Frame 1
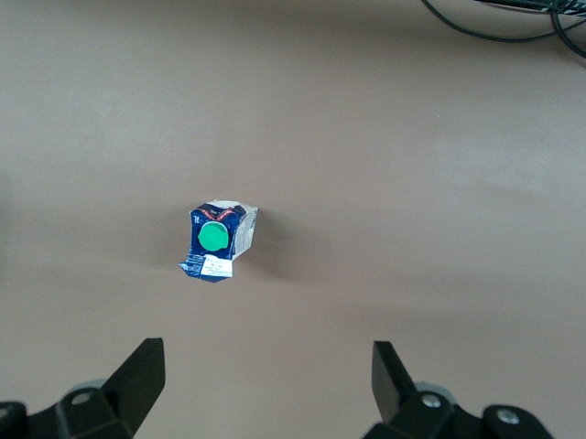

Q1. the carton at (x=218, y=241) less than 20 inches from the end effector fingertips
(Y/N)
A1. Y.

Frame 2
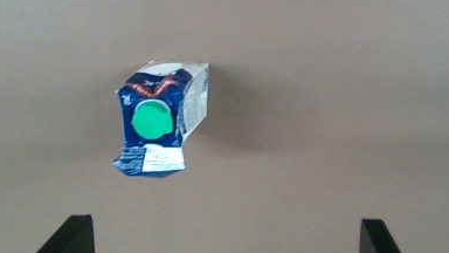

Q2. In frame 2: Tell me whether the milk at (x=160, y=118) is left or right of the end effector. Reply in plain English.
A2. For the milk at (x=160, y=118), it's left.

